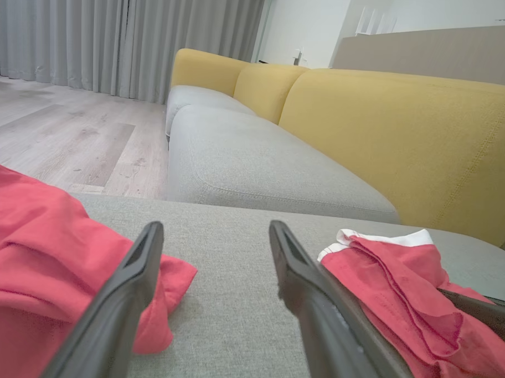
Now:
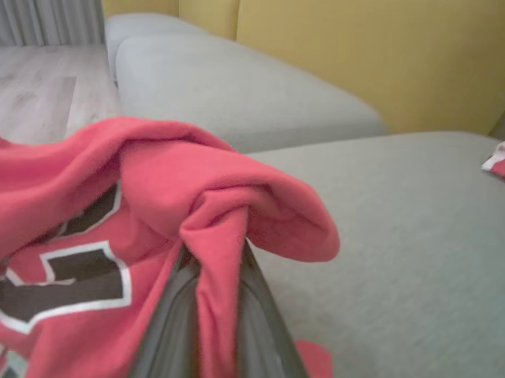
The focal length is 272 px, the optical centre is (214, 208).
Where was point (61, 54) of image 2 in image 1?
[127, 106]
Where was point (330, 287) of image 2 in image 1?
hidden
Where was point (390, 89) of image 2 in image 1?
[406, 188]
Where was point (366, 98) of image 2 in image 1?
[384, 192]
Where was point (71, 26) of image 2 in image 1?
[141, 86]
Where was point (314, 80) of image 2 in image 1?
[339, 168]
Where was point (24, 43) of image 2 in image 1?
[98, 90]
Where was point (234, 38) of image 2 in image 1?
[277, 122]
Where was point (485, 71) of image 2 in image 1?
[494, 187]
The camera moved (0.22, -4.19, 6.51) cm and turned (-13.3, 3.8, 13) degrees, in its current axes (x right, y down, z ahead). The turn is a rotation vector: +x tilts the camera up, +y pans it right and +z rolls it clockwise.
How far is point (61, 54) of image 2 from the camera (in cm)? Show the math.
Same point in image 1: (127, 106)
Lens distortion: small
Without the rotation = (127, 106) rotated by (13.3, -3.8, -13) degrees = (63, 51)
Shift in y = 51 − 54 = -3 px, too small to triangulate
Depth by eye ≈ 235.7 cm
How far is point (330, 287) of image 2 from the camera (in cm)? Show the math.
Same point in image 1: hidden, so can't triangulate
Depth by eye ≈ 18.1 cm
